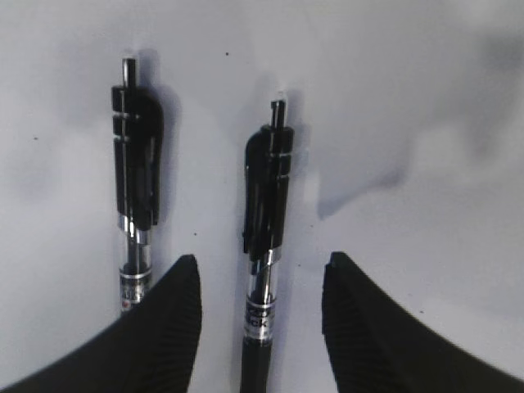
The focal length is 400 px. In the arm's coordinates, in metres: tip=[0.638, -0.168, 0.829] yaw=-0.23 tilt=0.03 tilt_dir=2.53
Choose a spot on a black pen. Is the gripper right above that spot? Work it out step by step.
Black pen: pixel (268, 149)
Where the gripper would land: (260, 226)
Offset right in the picture ≈ 0.003 m
Offset up in the picture ≈ 0.027 m
Picture right, in the arm's axes = (cos(yaw), sin(yaw)) = (cos(-0.23), sin(-0.23)) = (0.974, -0.228)
Picture up, in the arm's axes = (-sin(yaw), cos(yaw)) = (0.228, 0.974)
Move = offset right × picture right + offset up × picture up = 0.003 × (0.974, -0.228) + 0.027 × (0.228, 0.974) = (0.009, 0.026) m
New position = tip + move = (0.638, -0.168) + (0.009, 0.026) = (0.647, -0.142) m
Length of the move = √(0.009² + 0.026²) = 0.028 m
Lined up (within 0.02 m)? 0.028 ≥ 0.02, so no
